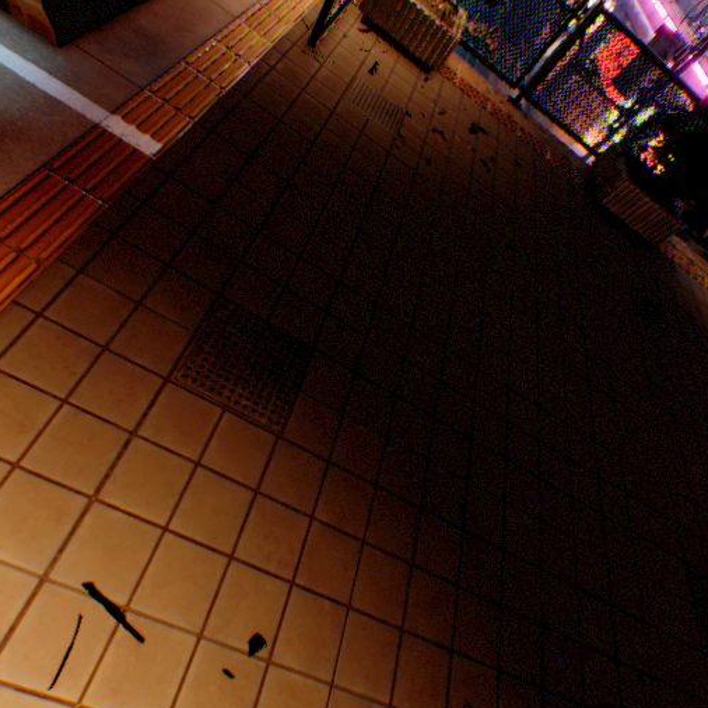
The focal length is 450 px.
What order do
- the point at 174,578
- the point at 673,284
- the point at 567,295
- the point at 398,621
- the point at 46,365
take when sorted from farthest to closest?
the point at 673,284
the point at 567,295
the point at 398,621
the point at 46,365
the point at 174,578

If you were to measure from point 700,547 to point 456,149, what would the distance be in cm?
413

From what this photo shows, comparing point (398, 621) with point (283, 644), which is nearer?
point (283, 644)

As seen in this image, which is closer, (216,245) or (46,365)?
(46,365)

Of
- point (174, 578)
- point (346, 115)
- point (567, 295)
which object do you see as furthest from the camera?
point (567, 295)

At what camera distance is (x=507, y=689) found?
210cm

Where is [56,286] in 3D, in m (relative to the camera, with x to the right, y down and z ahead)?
(-1.32, -0.30, 1.93)

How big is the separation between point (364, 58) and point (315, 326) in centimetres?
355

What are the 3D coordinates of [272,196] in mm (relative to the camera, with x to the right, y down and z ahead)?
(-545, -1020, 2965)

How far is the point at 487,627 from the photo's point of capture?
221cm

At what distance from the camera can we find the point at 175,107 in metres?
2.89

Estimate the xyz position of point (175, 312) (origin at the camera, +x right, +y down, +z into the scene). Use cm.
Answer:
(-89, -20, 217)

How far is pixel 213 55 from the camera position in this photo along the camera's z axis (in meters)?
3.38

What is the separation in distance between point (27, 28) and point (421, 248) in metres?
2.81

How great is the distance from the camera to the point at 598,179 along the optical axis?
6163 millimetres

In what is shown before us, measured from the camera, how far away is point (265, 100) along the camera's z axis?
346 centimetres

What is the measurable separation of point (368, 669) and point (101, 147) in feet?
9.53

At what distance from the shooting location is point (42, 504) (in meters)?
1.51

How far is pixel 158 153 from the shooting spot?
262 cm

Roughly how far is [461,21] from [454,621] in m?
5.77

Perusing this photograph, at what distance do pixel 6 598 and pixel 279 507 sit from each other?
1.01 m

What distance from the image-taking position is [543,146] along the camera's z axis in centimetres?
618

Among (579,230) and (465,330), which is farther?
(579,230)
